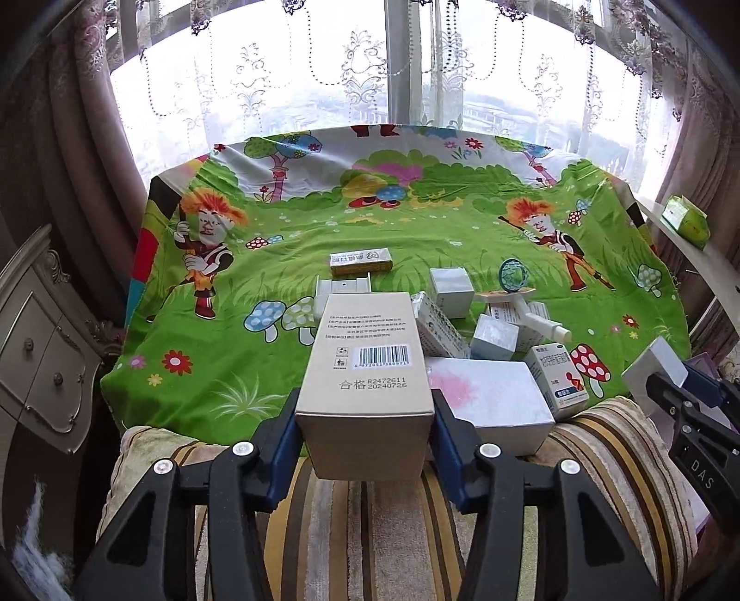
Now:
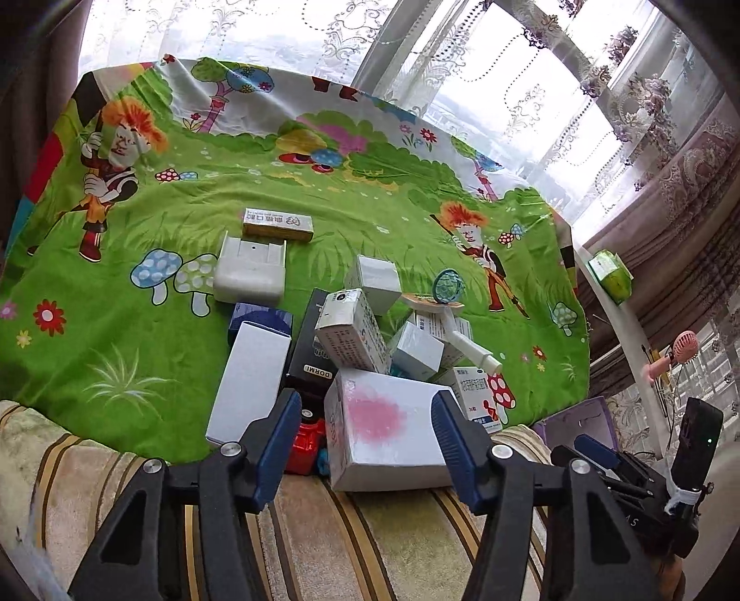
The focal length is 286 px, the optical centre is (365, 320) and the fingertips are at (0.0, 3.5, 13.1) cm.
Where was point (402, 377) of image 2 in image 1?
[477, 359]
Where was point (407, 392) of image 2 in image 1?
[481, 370]
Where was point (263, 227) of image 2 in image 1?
[348, 266]
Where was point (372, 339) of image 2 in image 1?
[442, 330]
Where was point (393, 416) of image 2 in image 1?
[466, 390]
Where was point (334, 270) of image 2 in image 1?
[417, 288]
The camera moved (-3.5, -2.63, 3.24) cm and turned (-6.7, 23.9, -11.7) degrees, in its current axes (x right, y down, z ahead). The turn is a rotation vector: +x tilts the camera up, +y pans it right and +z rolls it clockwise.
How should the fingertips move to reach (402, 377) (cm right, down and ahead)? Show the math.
Match in image 1: (477, 359)
Lens distortion: too large to triangulate
Depth ≈ 22.5 cm
Right of the camera = (x - centre x) × depth / focal length = (402 - 365) × 22.5 / 286 = 2.9 cm
Down from the camera = (y - centre y) × depth / focal length = (377 - 320) × 22.5 / 286 = 4.5 cm
From the fingertips = (right, down, depth) - fingertips = (2.9, 4.5, 22.5) - (0.0, 3.5, 13.1) = (2.9, 1.0, 9.4) cm
Between the fingers? no
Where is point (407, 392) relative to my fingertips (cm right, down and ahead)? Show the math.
Match in image 1: (481, 370)
Lens distortion: too large to triangulate
Depth ≈ 17.4 cm
Right of the camera ≈ 2.7 cm
Down from the camera ≈ 4.6 cm
From the fingertips = (right, down, depth) - fingertips = (2.7, 4.6, 17.4) - (0.0, 3.5, 13.1) = (2.7, 1.1, 4.3) cm
Between the fingers? no
